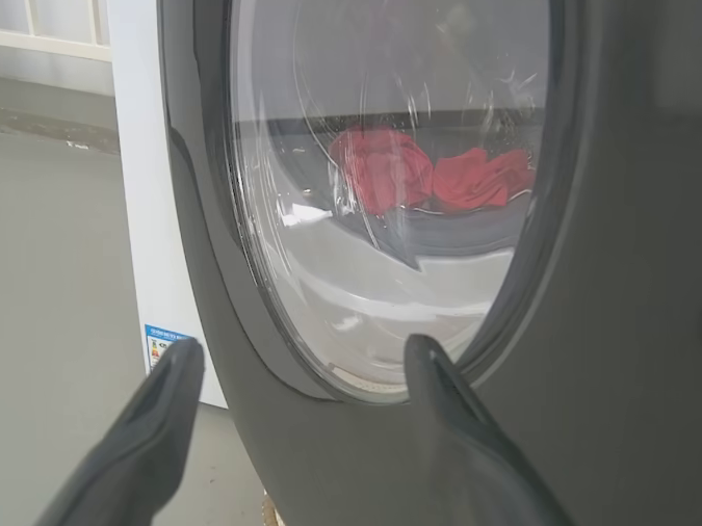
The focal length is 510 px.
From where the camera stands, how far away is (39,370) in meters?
0.650

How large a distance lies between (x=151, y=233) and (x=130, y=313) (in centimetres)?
31.3

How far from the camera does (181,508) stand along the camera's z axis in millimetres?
542

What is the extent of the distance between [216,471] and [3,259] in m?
0.542

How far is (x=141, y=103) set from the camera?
443 mm

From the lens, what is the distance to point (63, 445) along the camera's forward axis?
0.569 m

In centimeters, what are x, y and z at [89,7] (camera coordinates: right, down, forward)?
(-53.5, -52.7, 102.1)

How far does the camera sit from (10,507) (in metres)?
0.490

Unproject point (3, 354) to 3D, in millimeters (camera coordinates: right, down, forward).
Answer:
(-486, 128, 653)

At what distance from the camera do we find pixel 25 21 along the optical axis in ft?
3.480

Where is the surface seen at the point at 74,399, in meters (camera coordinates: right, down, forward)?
(-0.366, 0.181, 0.626)

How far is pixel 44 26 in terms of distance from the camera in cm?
106.2

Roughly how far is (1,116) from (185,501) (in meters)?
1.010

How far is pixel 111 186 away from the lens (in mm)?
1067

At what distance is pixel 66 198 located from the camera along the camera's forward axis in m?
0.999
